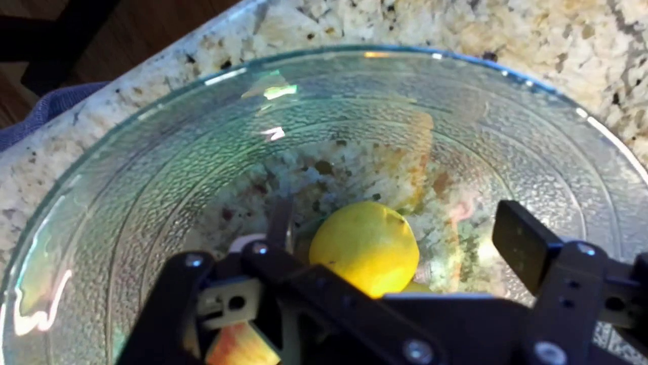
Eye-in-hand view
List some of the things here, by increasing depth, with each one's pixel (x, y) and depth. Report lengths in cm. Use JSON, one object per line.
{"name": "clear glass bowl", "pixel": [438, 139], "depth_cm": 18.7}
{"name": "yellow lemon", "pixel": [369, 245], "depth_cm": 19.2}
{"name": "yellow lemon", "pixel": [412, 286], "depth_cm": 22.6}

